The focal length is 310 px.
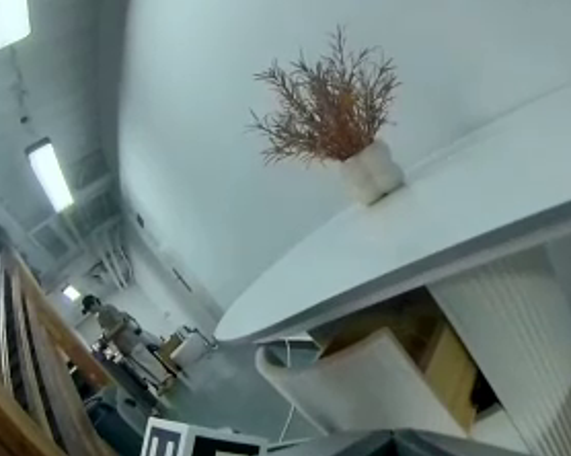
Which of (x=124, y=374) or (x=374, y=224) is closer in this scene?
(x=374, y=224)

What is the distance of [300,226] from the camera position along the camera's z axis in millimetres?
1355

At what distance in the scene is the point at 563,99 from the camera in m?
0.312

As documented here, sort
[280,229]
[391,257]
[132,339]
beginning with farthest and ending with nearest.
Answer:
[132,339] > [280,229] > [391,257]

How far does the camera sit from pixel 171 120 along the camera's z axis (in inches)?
68.83

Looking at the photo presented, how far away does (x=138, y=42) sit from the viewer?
63.29 inches

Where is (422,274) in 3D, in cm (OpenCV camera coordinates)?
(7.5, 2.5, 15.8)

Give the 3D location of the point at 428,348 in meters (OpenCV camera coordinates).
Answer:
(0.144, 0.126, 0.280)

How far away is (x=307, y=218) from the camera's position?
4.229 ft

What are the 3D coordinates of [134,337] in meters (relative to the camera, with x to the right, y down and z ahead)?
(-2.186, 1.450, 4.266)

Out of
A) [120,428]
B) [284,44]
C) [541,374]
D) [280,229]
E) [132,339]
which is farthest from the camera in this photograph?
[132,339]

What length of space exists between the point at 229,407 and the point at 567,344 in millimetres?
2451

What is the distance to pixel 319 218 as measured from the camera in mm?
1230

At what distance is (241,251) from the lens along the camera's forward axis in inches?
78.57

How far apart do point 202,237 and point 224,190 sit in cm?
78.4

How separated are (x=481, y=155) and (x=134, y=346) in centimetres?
485.0

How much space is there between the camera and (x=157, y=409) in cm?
333.2

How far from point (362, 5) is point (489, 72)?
1.135 feet

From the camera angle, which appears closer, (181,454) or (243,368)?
(181,454)

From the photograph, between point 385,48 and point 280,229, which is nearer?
point 385,48

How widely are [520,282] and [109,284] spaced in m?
6.111

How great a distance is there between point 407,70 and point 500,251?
0.675 meters

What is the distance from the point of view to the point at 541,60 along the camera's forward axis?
42.5cm
